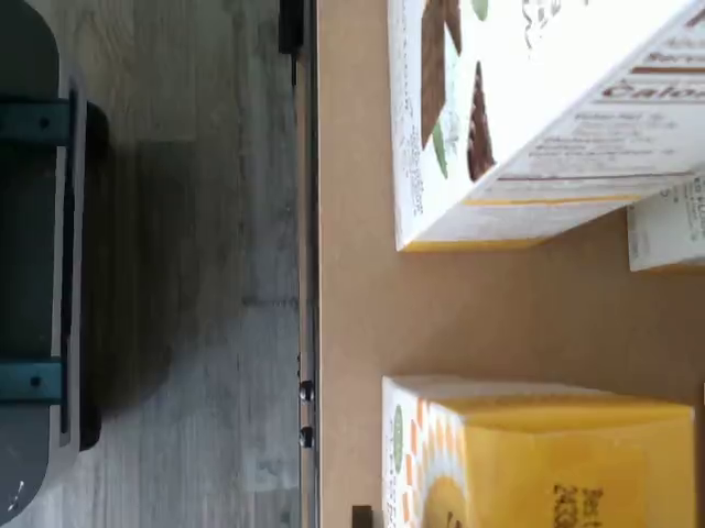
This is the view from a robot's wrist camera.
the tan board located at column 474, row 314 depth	0.256 meters
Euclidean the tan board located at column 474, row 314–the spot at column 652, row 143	0.143 meters
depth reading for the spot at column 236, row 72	0.983 meters
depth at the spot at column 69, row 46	0.963 meters
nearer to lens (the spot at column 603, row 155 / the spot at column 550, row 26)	the spot at column 550, row 26
